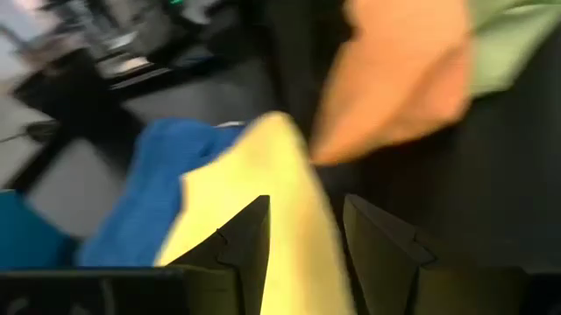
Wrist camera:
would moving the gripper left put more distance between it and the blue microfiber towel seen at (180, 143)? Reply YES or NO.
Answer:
NO
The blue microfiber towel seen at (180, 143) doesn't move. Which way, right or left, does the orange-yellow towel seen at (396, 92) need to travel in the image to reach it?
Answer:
Left
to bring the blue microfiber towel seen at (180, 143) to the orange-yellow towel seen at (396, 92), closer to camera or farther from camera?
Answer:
Closer
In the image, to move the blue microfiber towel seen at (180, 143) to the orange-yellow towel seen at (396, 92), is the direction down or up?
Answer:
Up
